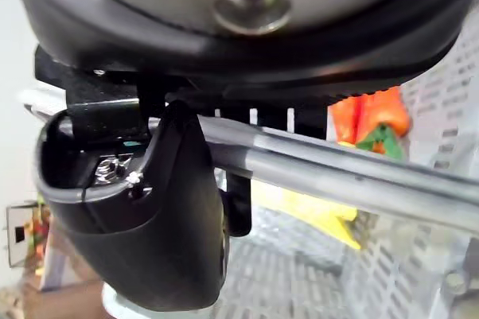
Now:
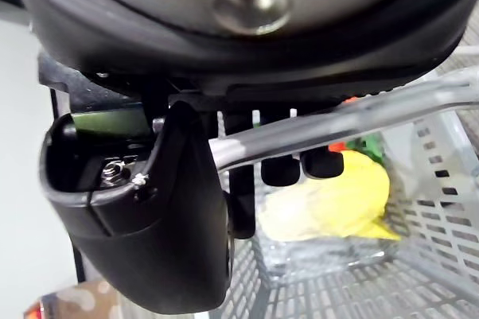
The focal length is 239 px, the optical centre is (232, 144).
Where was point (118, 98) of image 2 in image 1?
moved
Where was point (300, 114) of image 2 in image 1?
moved
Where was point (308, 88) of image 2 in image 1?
on the gripper
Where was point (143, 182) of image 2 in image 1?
moved
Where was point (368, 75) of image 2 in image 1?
on the gripper
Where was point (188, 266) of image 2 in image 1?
on the gripper
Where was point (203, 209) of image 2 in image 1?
on the gripper
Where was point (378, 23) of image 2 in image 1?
on the gripper
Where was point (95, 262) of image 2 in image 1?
on the gripper
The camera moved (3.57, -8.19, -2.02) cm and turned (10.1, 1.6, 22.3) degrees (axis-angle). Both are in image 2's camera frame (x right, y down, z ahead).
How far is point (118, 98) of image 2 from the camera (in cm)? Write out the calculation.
Same point in image 1: it moved, so can't triangulate
Estimated depth ≈ 6.1 cm
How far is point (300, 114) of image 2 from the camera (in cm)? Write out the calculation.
Same point in image 1: it moved, so can't triangulate
Estimated depth ≈ 9.4 cm
